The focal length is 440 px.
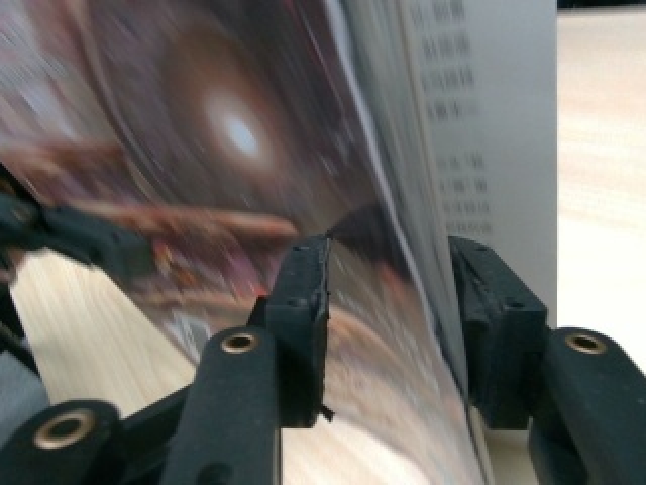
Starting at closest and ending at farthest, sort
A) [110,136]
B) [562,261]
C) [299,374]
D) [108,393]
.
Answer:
[299,374] → [110,136] → [562,261] → [108,393]

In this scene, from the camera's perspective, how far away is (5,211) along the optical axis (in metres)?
0.17

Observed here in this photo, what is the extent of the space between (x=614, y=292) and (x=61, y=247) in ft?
0.82

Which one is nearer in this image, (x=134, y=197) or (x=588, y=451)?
(x=588, y=451)

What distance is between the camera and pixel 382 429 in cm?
18.9

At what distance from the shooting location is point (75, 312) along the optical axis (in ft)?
1.20

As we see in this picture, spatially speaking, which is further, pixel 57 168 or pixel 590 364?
pixel 57 168

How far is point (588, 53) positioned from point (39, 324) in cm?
53.6

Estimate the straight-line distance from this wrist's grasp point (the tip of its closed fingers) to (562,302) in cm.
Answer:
15.3

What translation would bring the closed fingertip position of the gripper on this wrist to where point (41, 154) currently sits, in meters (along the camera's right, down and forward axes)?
(-0.115, -0.038, 0.049)

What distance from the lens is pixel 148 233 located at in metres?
0.17

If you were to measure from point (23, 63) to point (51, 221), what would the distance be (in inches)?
2.52

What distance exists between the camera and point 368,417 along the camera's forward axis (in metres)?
0.19

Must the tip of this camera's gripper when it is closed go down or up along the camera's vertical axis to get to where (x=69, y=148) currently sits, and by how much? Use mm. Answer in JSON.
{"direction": "up", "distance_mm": 38}

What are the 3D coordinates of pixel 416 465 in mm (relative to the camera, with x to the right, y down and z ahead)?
(41, 96, 187)

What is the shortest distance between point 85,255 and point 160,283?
3.3 centimetres

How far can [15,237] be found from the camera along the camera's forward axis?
17.1cm

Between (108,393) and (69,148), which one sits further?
(108,393)

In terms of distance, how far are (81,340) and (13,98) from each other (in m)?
0.24

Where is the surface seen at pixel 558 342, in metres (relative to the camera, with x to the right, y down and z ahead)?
(0.037, 0.016, 0.066)

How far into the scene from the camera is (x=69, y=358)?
1.064 feet

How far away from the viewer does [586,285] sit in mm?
219

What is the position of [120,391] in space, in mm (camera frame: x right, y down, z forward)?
(-128, 94, 283)

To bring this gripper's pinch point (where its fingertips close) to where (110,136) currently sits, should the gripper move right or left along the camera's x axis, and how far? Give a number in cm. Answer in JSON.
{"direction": "left", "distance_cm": 7.9}

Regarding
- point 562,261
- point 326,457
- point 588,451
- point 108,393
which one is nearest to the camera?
point 588,451

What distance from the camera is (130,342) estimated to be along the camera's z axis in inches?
12.39
